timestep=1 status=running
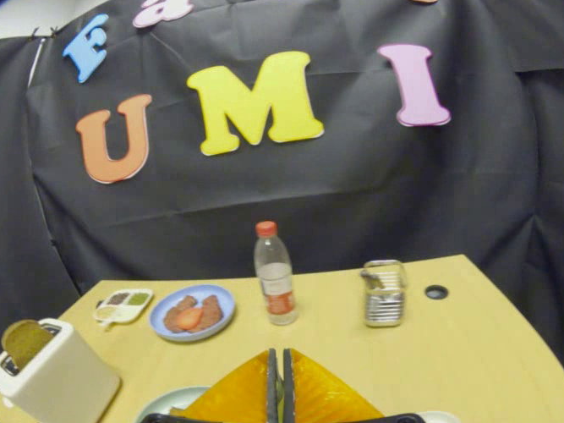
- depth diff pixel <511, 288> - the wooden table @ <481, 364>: 449 millimeters
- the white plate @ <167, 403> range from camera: 295 millimeters
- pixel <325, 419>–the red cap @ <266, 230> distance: 407 millimeters
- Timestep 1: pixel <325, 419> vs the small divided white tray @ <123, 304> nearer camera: pixel <325, 419>
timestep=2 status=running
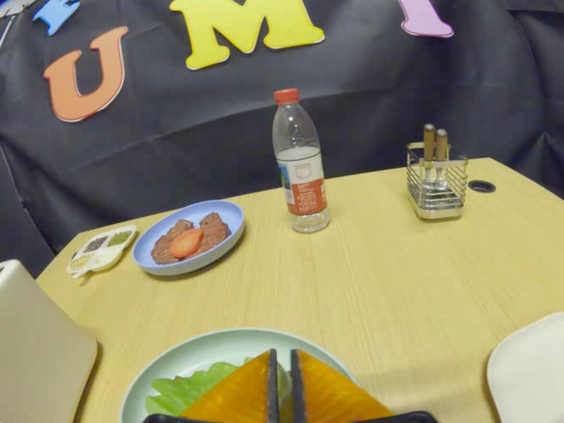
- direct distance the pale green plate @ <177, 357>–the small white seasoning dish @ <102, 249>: 401 millimeters
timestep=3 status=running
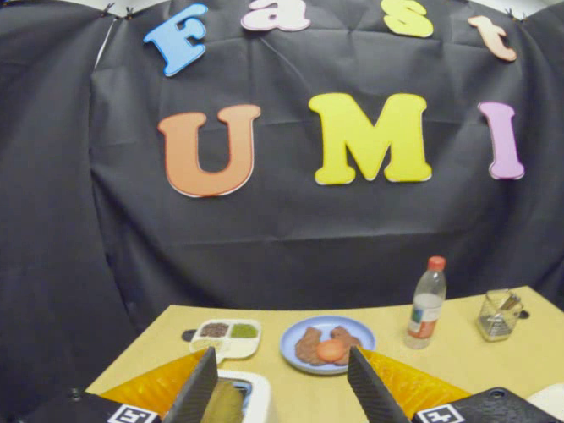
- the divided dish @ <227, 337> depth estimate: 573 millimeters
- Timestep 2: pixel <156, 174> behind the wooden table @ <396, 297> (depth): 456 millimeters
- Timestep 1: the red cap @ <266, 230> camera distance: 470 millimeters
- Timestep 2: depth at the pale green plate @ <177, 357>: 218 millimeters
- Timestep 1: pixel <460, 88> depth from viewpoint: 625 millimeters
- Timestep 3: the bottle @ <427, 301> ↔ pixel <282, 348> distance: 324 millimeters
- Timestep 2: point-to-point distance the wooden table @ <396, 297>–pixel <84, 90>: 953 millimeters
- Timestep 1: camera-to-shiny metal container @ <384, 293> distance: 462 millimeters
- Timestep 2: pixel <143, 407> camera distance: 154 millimeters
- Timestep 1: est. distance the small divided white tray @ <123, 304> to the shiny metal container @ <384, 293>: 664 millimeters
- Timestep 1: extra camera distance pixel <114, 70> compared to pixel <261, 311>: 140 millimeters
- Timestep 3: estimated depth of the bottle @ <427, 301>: 459 millimeters
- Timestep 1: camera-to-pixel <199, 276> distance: 890 millimeters
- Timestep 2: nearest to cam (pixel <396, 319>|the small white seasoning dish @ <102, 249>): pixel <396, 319>
